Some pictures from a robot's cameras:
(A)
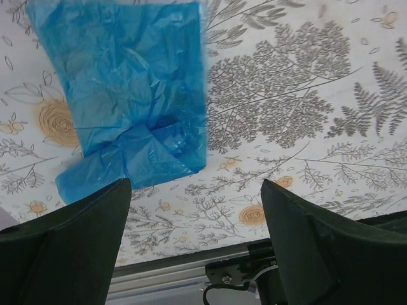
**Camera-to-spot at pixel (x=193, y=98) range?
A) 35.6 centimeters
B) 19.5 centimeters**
B) 19.5 centimeters

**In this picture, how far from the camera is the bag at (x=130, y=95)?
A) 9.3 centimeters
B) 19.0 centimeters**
B) 19.0 centimeters

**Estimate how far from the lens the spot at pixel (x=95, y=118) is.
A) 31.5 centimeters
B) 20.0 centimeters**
B) 20.0 centimeters

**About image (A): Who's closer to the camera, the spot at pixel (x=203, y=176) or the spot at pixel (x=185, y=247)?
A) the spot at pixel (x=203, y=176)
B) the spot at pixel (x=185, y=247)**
A) the spot at pixel (x=203, y=176)

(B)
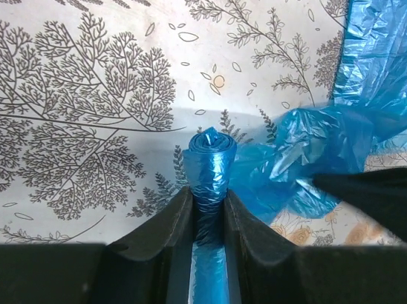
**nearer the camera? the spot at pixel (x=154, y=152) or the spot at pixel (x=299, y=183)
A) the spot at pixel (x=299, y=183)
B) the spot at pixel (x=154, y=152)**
B) the spot at pixel (x=154, y=152)

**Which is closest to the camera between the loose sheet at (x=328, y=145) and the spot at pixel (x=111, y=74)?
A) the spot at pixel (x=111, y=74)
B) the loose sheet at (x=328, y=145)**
A) the spot at pixel (x=111, y=74)

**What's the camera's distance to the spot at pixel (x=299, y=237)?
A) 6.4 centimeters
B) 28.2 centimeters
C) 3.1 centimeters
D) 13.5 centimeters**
B) 28.2 centimeters

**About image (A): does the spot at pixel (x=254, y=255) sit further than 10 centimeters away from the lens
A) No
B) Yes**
B) Yes

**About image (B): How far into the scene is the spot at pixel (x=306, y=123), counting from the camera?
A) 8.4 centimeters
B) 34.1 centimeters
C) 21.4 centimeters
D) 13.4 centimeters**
C) 21.4 centimeters

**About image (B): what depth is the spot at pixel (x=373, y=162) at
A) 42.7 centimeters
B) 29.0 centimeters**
B) 29.0 centimeters

